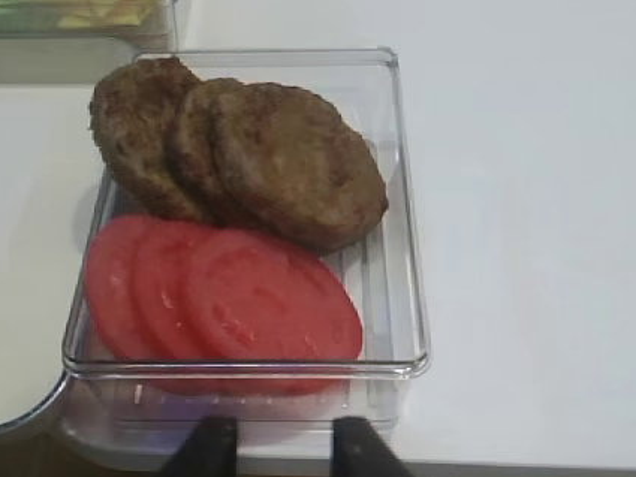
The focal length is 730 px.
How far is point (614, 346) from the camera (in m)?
0.324
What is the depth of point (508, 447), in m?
0.296
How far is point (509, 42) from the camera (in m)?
0.455
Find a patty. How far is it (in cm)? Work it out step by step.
Pixel: (297, 168)
Endpoints: (227, 91), (359, 238)
Size in the image = √((359 − 227)² + (238 − 91)²) = 198 px
True size ≈ 8.9 cm
Distance from the camera = focal length × true size / size in the image = 730 × 8.9 / 198 = 32.8 cm
